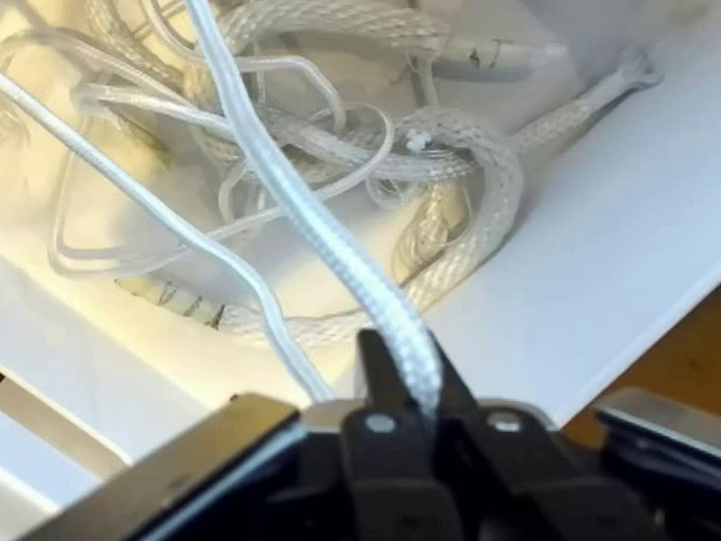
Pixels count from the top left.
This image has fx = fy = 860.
Which one is less deep in the scene, point (23, 445) or point (12, 155)?
point (23, 445)
I need the depth offset of point (50, 285) relative to point (248, 472), please. Use inches.
13.3 inches
What is the distance between the camera and point (537, 43) (inches)?
18.1 inches
How far away from the viewer does point (657, 114) sit (inches)?
17.2 inches
How far is point (240, 290) from where the picture was taken (inches)?
18.7 inches
